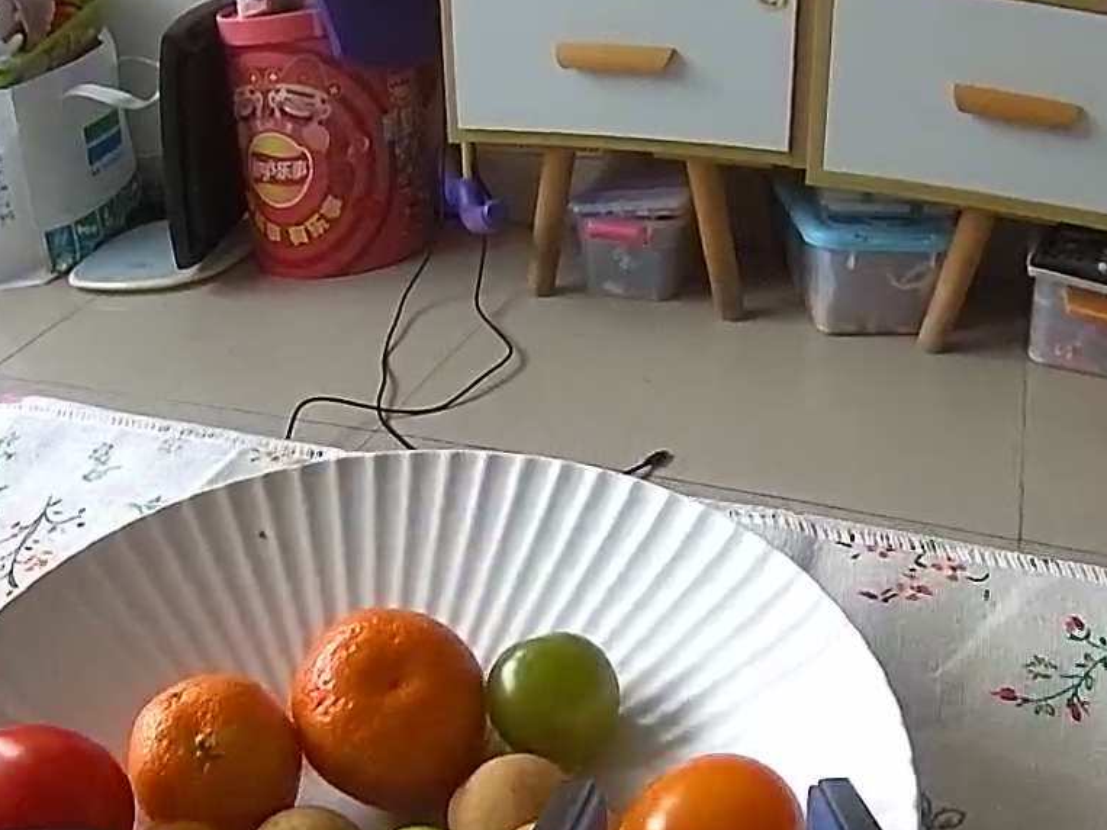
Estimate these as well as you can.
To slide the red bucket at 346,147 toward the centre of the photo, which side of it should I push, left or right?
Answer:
Left.
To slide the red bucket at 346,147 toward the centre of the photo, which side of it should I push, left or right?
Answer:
Left.
